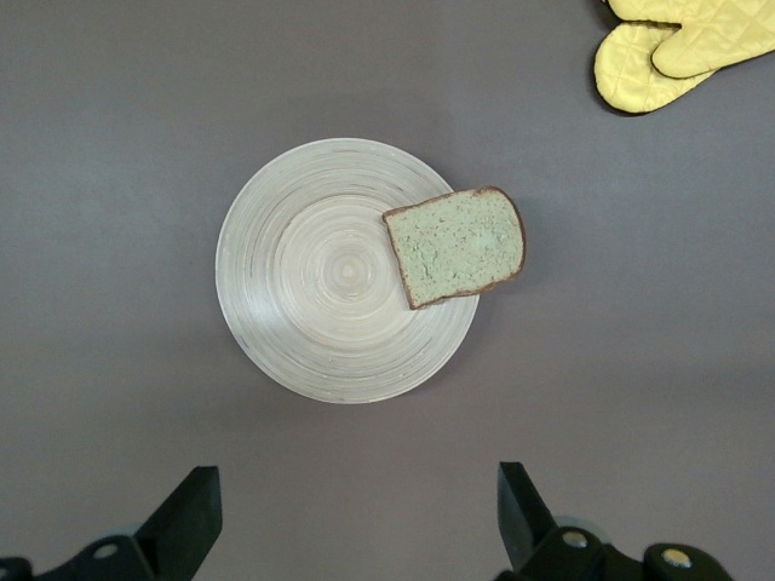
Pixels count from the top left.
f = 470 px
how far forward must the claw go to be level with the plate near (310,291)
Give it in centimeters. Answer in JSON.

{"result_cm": 41}

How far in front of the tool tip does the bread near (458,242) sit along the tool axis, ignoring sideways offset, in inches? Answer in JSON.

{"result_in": 14}

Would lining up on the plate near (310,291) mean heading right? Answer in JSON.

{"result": false}

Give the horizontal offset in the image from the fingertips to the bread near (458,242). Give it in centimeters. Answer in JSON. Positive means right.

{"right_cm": 8}

